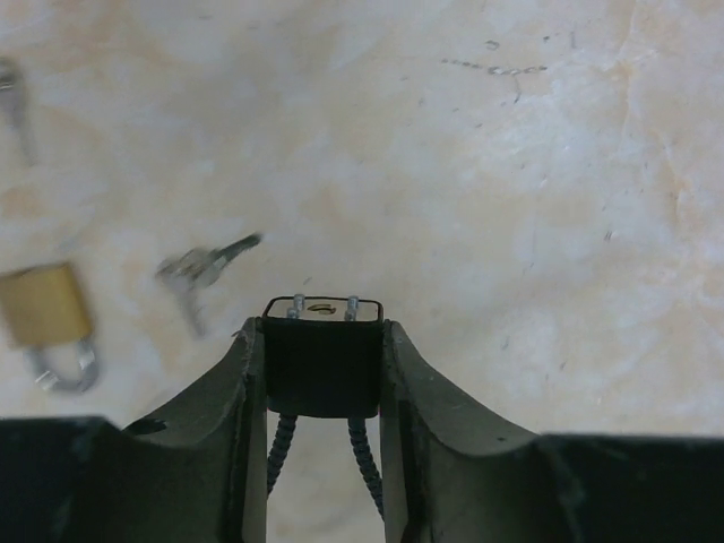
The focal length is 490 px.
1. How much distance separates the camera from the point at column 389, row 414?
120 mm
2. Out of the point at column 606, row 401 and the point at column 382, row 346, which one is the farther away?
the point at column 606, row 401
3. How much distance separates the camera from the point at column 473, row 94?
161 mm
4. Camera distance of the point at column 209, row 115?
170 mm
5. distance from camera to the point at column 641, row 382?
184 mm
